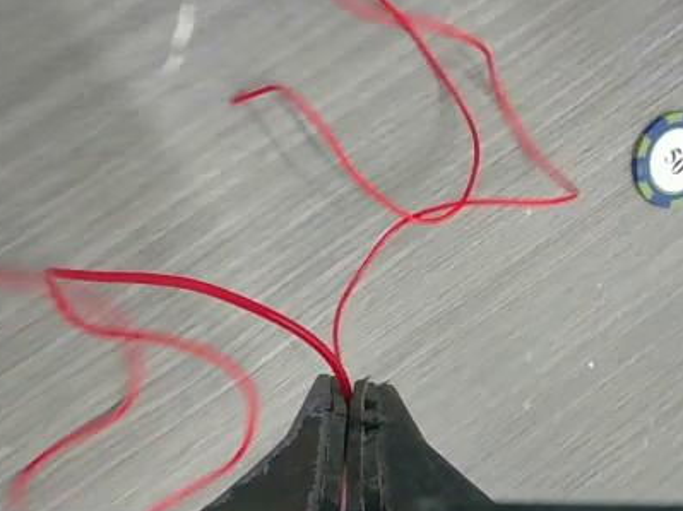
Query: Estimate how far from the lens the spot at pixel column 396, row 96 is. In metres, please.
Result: 0.274 m
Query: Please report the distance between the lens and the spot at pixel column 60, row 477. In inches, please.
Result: 10.7 in
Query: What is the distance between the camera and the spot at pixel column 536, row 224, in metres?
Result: 0.300 m
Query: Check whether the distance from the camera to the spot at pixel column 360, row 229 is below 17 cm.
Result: no
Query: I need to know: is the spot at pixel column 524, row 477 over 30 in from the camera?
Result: no
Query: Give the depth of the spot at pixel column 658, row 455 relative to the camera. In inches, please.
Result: 13.5 in
